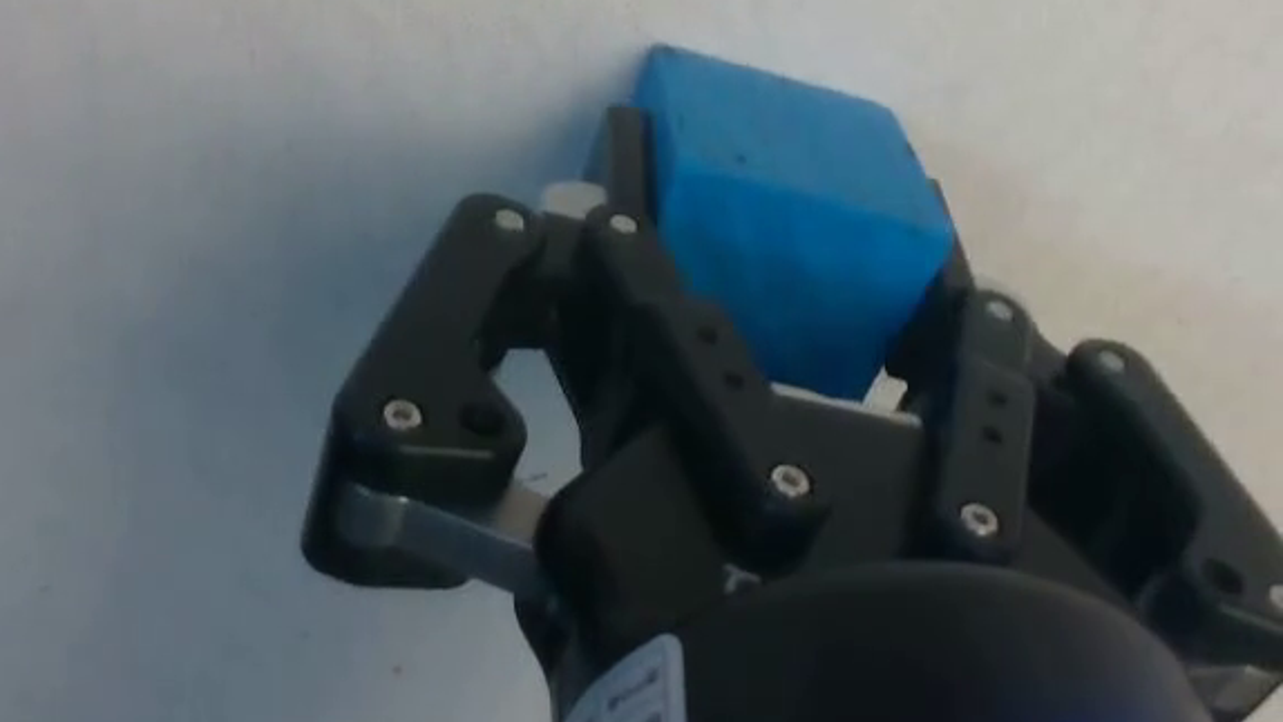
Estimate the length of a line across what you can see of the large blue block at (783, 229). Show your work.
Actual size ≈ 4.6 cm
Edges: (657, 194), (935, 272)
Size in the image = sqrt((935 - 657)^2 + (272 - 194)^2) = 289 px
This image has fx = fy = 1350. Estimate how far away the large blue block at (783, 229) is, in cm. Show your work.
Distance from the camera = focal length * actual size / size in the image = 1350 * 4.6 / 289 = 21.5 cm
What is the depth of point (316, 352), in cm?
28.7
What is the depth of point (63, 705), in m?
0.351
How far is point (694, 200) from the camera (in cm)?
21.1
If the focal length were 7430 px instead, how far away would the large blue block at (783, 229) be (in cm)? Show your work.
Distance from the camera = focal length * actual size / size in the image = 7430 * 4.6 / 289 = 118.3 cm
